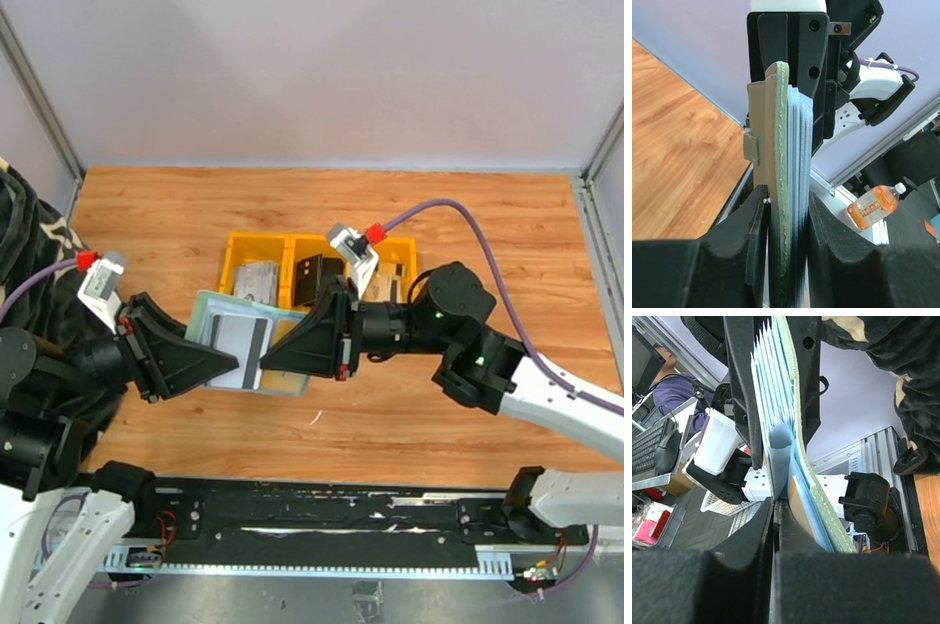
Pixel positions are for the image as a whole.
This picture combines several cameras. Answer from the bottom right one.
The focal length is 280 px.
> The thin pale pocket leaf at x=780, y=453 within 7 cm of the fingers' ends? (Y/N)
Y
